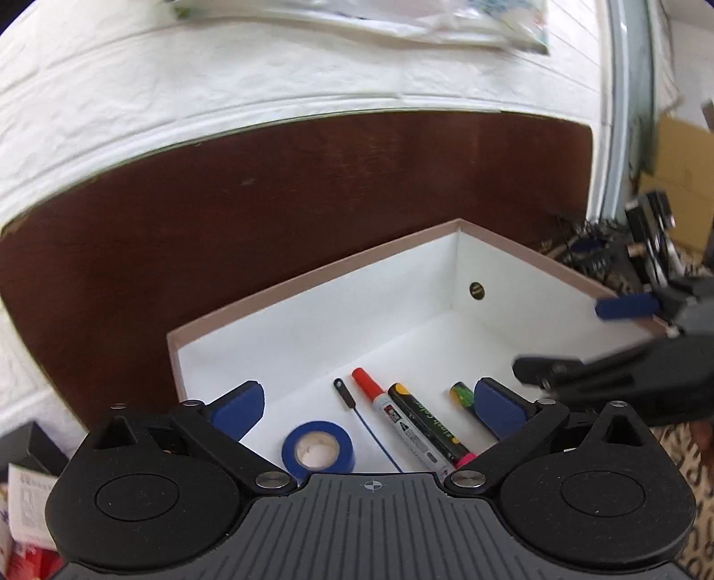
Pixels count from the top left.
What's the depth of the blue tape roll at (318, 451) in this frame (cm)?

24.9

What's the depth of the black handle at (357, 415) in this frame (cm)?

29.7

What's the depth of the red-capped marker at (383, 410) in this frame (cm)?

28.8

What's the depth of the black marker at (428, 423) in this frame (cm)?

26.8

